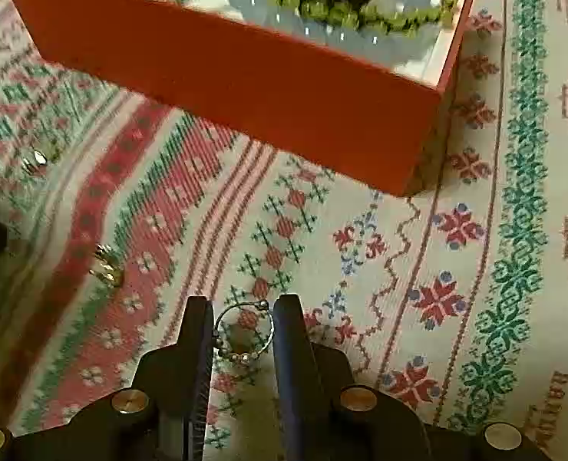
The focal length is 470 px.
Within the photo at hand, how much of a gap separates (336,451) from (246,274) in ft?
0.300

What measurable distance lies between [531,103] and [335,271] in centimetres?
11.6

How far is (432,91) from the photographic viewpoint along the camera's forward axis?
0.116 m

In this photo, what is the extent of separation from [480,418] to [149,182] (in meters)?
0.141

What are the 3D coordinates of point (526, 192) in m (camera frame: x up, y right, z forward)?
(0.013, 0.092, 0.163)

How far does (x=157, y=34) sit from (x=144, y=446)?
5.04 inches

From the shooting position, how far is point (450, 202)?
16.2 centimetres

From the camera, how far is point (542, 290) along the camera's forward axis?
0.145 meters

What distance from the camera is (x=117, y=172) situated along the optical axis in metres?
0.172

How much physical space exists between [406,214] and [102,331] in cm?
11.1

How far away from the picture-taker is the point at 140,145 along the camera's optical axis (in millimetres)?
177

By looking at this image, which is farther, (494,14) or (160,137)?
(494,14)

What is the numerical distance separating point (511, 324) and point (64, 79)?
207mm

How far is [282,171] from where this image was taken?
0.560 feet

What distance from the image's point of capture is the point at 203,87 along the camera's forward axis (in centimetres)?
16.2

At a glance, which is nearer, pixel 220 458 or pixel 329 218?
pixel 220 458

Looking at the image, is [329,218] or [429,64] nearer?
[429,64]

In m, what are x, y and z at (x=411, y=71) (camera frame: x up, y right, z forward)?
(0.048, 0.040, 0.137)

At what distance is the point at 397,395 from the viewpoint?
138 mm

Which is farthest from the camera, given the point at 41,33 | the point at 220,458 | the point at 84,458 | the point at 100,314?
the point at 41,33

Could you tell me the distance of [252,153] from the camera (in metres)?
0.175

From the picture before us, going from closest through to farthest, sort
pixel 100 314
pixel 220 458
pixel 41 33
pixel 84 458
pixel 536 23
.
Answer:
pixel 84 458
pixel 220 458
pixel 100 314
pixel 41 33
pixel 536 23

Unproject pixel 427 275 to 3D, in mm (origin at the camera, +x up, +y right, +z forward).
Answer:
(-15, 47, 152)
